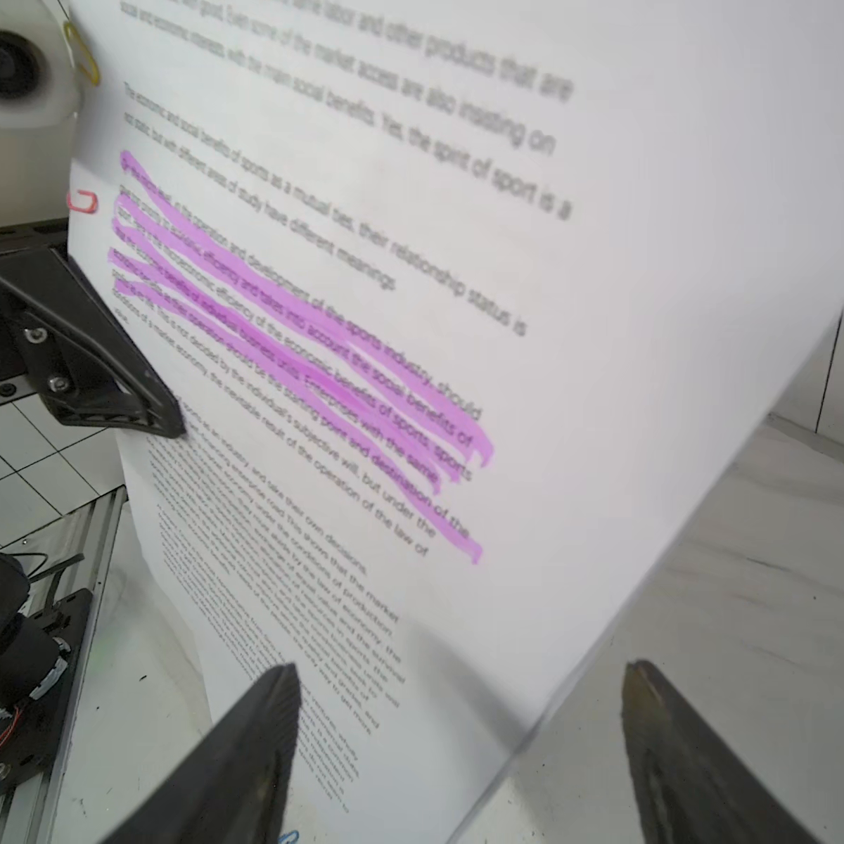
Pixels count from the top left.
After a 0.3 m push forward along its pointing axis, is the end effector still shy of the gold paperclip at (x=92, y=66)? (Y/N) N.
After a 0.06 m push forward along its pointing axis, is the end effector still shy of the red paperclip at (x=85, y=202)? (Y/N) Y.
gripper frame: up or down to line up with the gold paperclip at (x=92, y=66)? The gripper should go up.
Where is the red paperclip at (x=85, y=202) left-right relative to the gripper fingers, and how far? Around 12.9 cm to the left.
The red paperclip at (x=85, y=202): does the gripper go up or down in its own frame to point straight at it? Go up.
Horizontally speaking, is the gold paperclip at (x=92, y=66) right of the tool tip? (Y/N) N.
